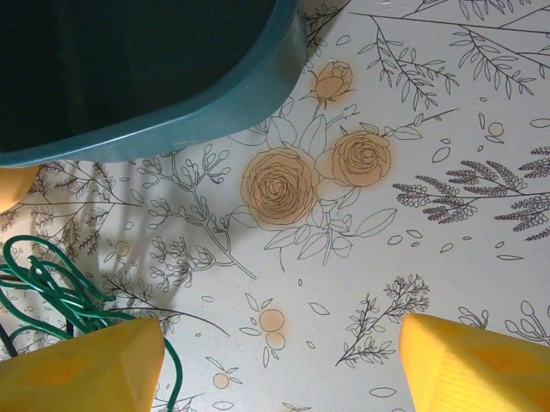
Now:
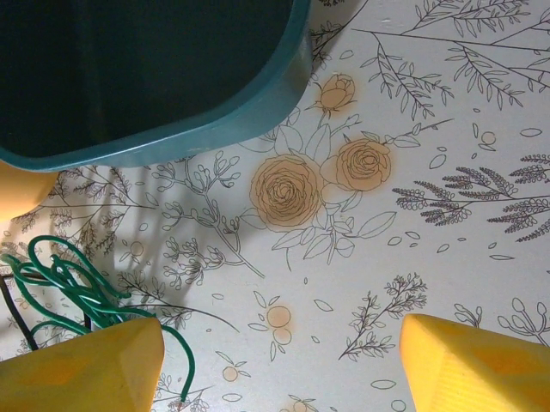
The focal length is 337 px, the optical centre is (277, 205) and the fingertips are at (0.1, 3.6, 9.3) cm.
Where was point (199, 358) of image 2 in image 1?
[187, 364]
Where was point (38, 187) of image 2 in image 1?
[16, 184]
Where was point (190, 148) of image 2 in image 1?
[177, 140]
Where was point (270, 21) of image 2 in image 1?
[261, 5]
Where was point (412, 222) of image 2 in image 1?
[413, 220]
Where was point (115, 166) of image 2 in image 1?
[98, 160]
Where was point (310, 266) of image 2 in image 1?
[305, 267]
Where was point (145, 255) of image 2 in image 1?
[131, 255]
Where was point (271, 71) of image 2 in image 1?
[259, 54]
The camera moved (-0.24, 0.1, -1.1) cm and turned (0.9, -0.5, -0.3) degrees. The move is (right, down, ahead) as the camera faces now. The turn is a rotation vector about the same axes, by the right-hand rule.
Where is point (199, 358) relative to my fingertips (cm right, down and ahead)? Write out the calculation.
Same point in image 1: (187, 364)
Lens distortion: small
Corrected for the turn = (187, 364) rotated by (-0.9, 0.5, 0.3) degrees = (189, 370)
Parallax in y = 370 - 358 = 12 px
Pixels from centre = 370 - 205 = 165 px
Depth = (focal length * move down - pixels from centre * move ahead) / parallax = (337 * 0.1 - 165 * (-1.1)) / 12 = (33.7 - (-181.5)) / 12 = 215.2 / 12 = 17.9 cm
Right of the camera = (x - centre x) * depth / focal length = (199 - 277) * 17.9 / 337 = -4.1 cm
Down from the camera = (y - centre y) * depth / focal length = (358 - 205) * 17.9 / 337 = 8.1 cm
From the fingertips = (right, down, depth) - fingertips = (-4.1, 8.1, 17.9) - (0.1, 3.6, 9.3) = (-4.2, 4.5, 8.6) cm
Between the fingers? no
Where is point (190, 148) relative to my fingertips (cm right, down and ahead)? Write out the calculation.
Same point in image 1: (177, 140)
Lens distortion: small, but the parallax is too slight for a reliable depth
Depth by eye ~ 15.9 cm
Right of the camera = (x - centre x) * depth / focal length = (190 - 277) * 15.9 / 337 = -4.1 cm
Down from the camera = (y - centre y) * depth / focal length = (148 - 205) * 15.9 / 337 = -2.7 cm
From the fingertips = (right, down, depth) - fingertips = (-4.1, -2.7, 15.9) - (0.1, 3.6, 9.3) = (-4.2, -6.3, 6.6) cm
Between the fingers? no
